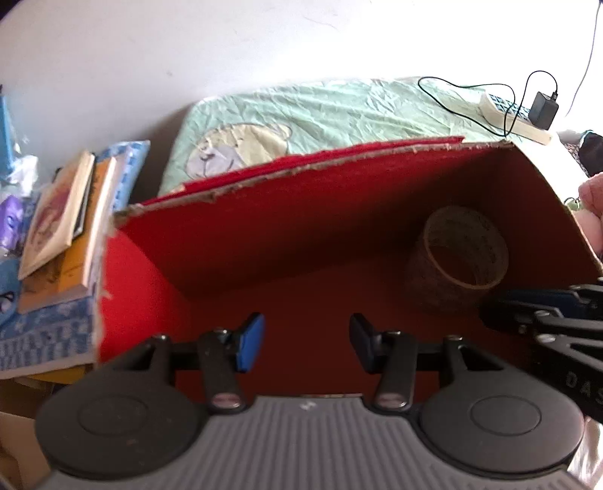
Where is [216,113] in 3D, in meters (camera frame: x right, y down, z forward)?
(-0.160, -0.234, 0.414)

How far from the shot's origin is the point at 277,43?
385mm

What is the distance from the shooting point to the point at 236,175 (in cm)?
14.7

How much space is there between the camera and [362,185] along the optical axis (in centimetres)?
17.3

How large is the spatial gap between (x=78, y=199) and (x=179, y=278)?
0.863 feet

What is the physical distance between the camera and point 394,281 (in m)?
0.24

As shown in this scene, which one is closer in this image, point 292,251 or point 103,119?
point 292,251

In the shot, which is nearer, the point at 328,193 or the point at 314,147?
the point at 328,193

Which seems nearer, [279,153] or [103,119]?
[279,153]

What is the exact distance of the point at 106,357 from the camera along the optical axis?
97 millimetres

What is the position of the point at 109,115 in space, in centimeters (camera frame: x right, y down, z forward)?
(-40.8, -27.5, 40.6)

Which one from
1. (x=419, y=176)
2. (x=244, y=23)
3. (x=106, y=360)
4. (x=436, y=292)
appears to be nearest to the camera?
(x=106, y=360)

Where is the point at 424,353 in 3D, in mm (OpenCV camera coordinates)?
(40, 36, 90)

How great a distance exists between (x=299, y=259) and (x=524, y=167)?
19.5 cm

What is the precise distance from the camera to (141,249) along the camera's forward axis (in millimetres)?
162

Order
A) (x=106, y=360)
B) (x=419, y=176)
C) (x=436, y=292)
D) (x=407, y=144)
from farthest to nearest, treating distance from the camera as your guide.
(x=436, y=292)
(x=419, y=176)
(x=407, y=144)
(x=106, y=360)

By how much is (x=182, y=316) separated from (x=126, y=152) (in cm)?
35.7

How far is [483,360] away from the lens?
2.99 inches

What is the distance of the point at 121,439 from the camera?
39mm

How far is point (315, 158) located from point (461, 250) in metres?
0.18

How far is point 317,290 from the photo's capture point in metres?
0.24

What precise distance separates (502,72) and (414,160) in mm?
600

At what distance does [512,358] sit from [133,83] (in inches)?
26.59
